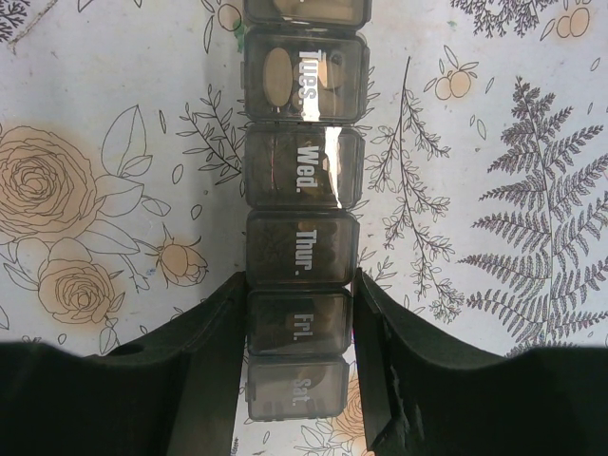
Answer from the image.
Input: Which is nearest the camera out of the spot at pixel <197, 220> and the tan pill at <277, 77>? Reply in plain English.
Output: Measured from the camera, the closer of the spot at pixel <197, 220> and the tan pill at <277, 77> is the tan pill at <277, 77>.
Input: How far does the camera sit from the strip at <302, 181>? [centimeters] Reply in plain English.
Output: Seen from the camera, the strip at <302, 181> lies at a depth of 12.4 centimeters.
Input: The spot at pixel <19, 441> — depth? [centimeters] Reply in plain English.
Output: The depth of the spot at pixel <19, 441> is 3.5 centimeters.
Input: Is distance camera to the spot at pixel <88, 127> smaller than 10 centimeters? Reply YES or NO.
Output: NO.
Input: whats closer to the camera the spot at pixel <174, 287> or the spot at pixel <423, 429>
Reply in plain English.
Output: Looking at the spot at pixel <174, 287> and the spot at pixel <423, 429>, the camera sits closer to the spot at pixel <423, 429>.
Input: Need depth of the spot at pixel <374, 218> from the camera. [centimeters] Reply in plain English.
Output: From the viewpoint of this photo, the spot at pixel <374, 218> is 15.9 centimeters away.
